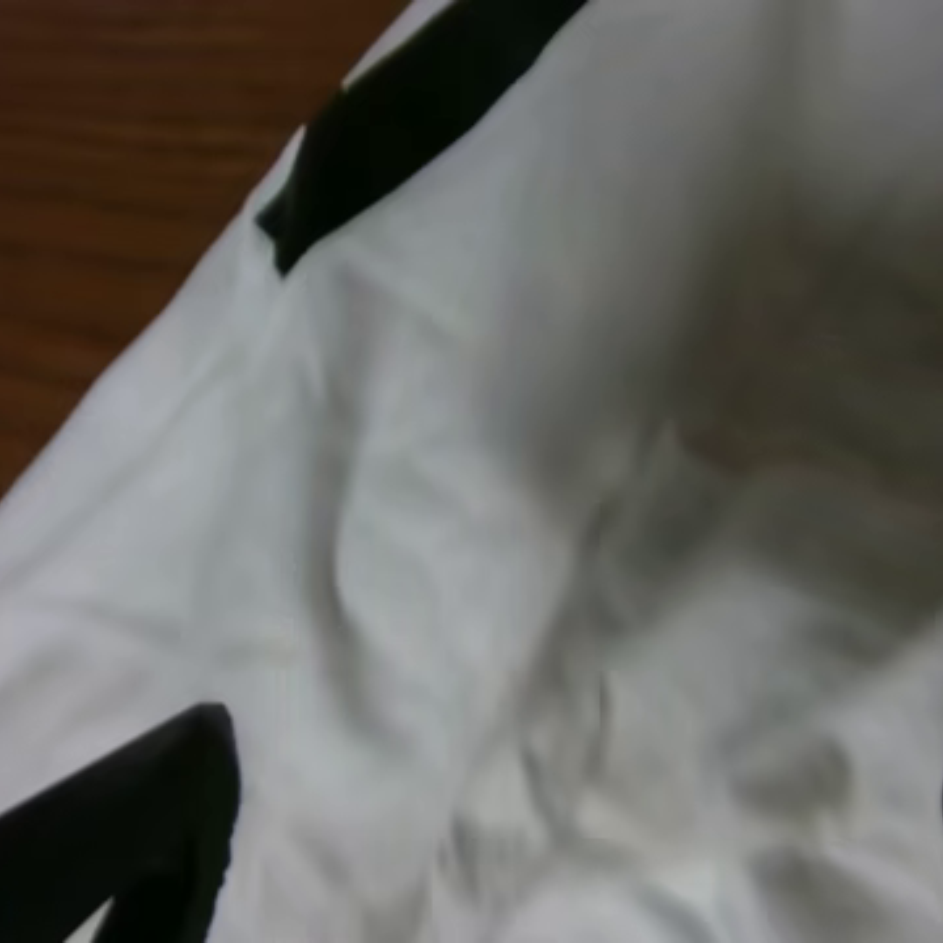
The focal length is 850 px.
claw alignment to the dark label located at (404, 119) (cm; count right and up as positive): (-3.7, +6.4)
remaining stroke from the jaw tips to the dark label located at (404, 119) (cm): 10.6
